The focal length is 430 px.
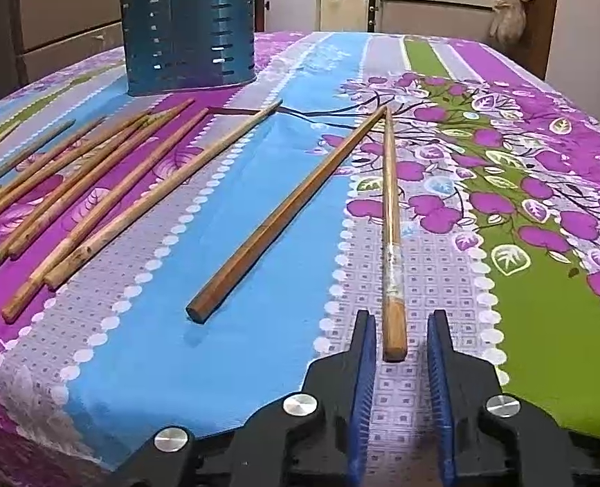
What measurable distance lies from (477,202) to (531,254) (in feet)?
0.15

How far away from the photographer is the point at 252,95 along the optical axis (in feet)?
1.23

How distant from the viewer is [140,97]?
16.02 inches

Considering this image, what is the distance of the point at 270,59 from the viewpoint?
1.648ft

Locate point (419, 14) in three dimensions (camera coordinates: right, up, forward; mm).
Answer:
(420, 871, 1401)

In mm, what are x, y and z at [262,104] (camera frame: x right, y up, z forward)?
(-35, 118, 353)

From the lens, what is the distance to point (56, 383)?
12.4 centimetres

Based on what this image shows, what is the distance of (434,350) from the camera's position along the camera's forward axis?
104 millimetres

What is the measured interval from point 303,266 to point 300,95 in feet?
0.79

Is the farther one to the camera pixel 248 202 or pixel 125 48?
pixel 125 48

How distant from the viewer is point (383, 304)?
14.7 cm

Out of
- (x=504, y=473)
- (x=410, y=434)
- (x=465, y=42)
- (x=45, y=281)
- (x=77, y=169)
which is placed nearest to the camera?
(x=504, y=473)

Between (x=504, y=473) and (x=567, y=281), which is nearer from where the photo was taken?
(x=504, y=473)

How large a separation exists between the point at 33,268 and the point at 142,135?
0.15 m

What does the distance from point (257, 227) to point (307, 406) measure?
0.11 meters

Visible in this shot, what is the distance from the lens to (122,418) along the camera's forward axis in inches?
4.57

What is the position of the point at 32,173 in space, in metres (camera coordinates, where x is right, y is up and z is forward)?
(-0.204, 0.046, 0.271)

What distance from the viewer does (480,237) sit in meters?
0.17

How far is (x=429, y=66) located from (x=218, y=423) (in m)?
0.48

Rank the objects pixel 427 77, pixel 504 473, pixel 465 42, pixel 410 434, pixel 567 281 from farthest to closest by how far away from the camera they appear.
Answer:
pixel 465 42 > pixel 427 77 > pixel 567 281 > pixel 410 434 > pixel 504 473

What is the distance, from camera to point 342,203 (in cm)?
20.7

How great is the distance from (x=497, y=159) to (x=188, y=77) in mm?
314
